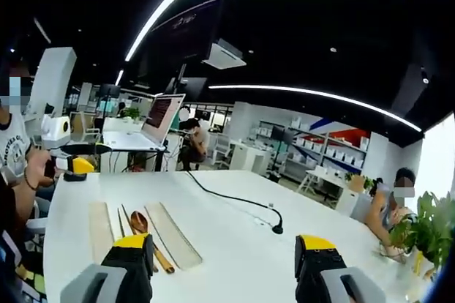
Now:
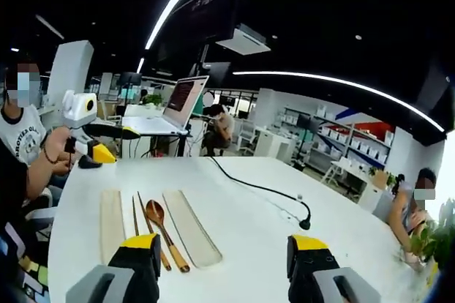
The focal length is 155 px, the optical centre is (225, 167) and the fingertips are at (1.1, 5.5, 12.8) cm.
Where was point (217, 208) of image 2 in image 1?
[195, 218]
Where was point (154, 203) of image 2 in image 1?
[138, 213]
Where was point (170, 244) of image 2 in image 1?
[154, 249]
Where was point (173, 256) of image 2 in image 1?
[159, 260]
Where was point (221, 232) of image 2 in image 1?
[200, 239]
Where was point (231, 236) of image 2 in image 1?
[209, 242]
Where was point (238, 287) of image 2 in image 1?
[219, 285]
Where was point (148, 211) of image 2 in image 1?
[133, 221]
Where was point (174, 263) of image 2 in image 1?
[160, 265]
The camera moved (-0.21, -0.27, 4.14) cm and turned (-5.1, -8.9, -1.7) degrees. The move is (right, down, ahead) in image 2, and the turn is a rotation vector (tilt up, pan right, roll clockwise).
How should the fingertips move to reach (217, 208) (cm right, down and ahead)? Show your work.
In image 1: (195, 218)
Lens distortion: small
With the camera's turn undone = (195, 218) rotated by (5.1, 8.9, 1.7) degrees = (219, 202)
Parallax in y = 202 − 208 = -6 px, too small to triangulate
Estimated depth ≈ 38.5 cm
Right of the camera ≈ -1.9 cm
Down from the camera ≈ 10.6 cm
Offset = (right, down, depth) − fingertips = (-1.9, 10.6, 38.5) − (1.1, 5.5, 12.8) = (-3.0, 5.1, 25.7) cm
Between the fingers? no
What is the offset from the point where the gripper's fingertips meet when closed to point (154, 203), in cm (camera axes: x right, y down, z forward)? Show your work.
In image 1: (138, 213)
Lens distortion: too large to triangulate
Estimated depth ≈ 31.2 cm
Right of the camera ≈ -15.7 cm
Down from the camera ≈ 7.9 cm
Offset = (right, down, depth) − fingertips = (-15.7, 7.9, 31.2) − (1.1, 5.5, 12.8) = (-16.8, 2.4, 18.4) cm
Between the fingers? no
